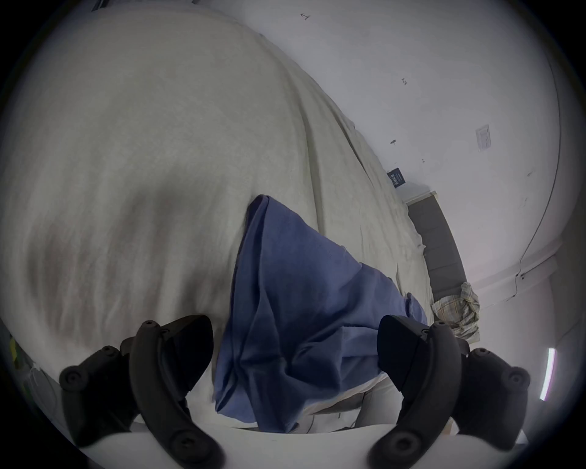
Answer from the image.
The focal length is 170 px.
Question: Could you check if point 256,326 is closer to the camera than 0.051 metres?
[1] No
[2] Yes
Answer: [1] No

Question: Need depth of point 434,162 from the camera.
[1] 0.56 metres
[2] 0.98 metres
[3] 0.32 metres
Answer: [2] 0.98 metres

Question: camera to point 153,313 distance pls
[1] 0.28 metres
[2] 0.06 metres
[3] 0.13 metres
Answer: [2] 0.06 metres

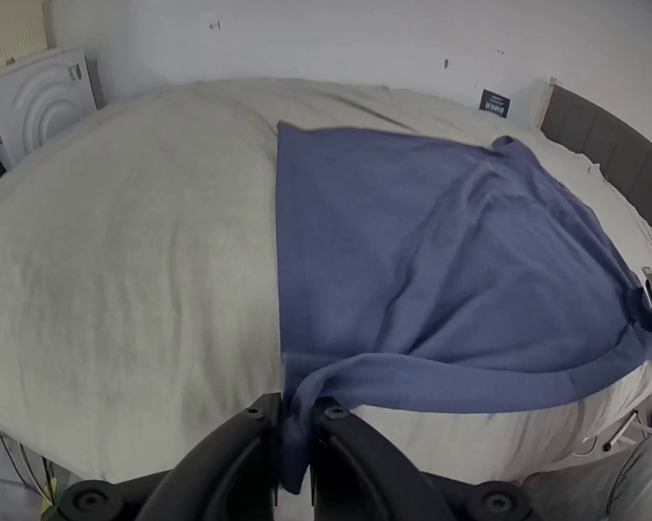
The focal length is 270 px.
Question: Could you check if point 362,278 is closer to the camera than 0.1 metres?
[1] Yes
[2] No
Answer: [2] No

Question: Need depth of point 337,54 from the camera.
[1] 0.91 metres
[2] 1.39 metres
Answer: [1] 0.91 metres

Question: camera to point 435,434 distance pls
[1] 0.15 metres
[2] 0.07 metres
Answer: [1] 0.15 metres

